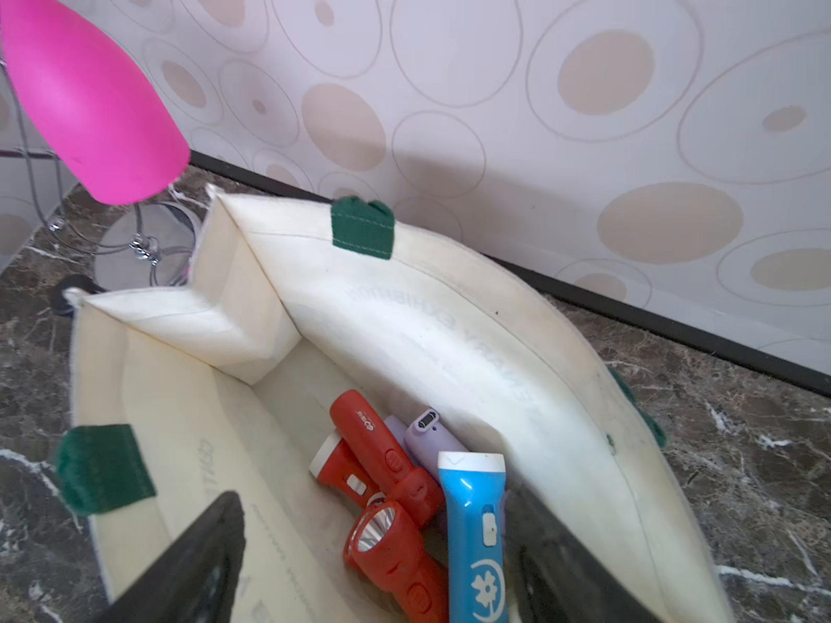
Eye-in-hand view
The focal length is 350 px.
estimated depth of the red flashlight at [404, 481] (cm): 28.1
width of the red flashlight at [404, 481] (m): 0.034
